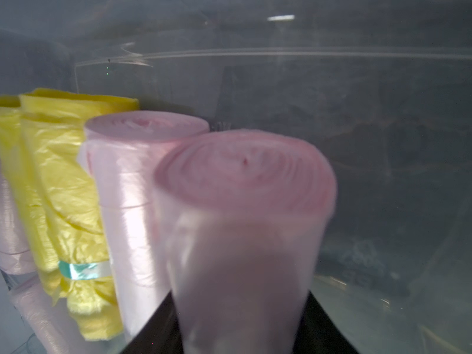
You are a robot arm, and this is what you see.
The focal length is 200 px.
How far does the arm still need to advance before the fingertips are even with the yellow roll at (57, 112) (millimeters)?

26 mm

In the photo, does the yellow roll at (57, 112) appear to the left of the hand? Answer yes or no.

yes

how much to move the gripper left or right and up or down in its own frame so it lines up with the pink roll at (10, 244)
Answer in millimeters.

left 215 mm, down 52 mm

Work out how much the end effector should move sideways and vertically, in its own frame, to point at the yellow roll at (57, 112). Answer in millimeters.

left 79 mm, up 71 mm

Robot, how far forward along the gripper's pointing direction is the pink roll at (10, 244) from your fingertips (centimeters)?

7.6 cm

